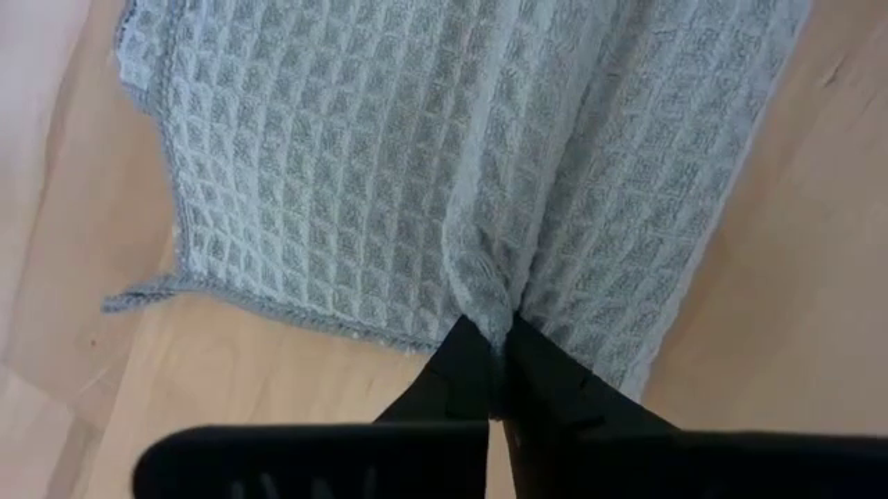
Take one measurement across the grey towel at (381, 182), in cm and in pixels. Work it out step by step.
Physical size: about 14.5 cm
Edge pixels: (171, 173), (724, 199)
Size in the image = sqrt((724 - 171)^2 + (199 - 173)^2) = 554 px
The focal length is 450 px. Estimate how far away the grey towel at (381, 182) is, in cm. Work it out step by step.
Depth = focal length * physical size / size in the image = 450 * 14.5 / 554 = 11.8 cm
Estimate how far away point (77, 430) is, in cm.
15.8
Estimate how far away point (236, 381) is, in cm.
14.2
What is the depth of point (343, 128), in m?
0.114
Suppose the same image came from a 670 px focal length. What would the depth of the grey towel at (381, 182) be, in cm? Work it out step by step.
Depth = focal length * physical size / size in the image = 670 * 14.5 / 554 = 17.5 cm
